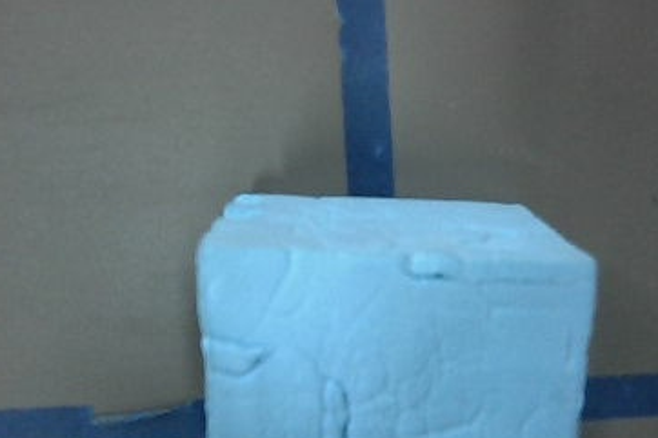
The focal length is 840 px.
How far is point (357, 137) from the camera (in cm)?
17.8
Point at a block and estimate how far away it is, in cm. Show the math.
Location: (393, 342)
Endpoints: (208, 410), (577, 421)
Apparent size = sqrt((577 - 208)^2 + (421 - 410)^2) = 369 px
True size: about 5.4 cm
Depth = focal length * true size / apparent size = 840 * 5.4 / 369 = 12.3 cm
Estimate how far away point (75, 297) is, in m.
0.184
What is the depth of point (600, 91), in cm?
17.6
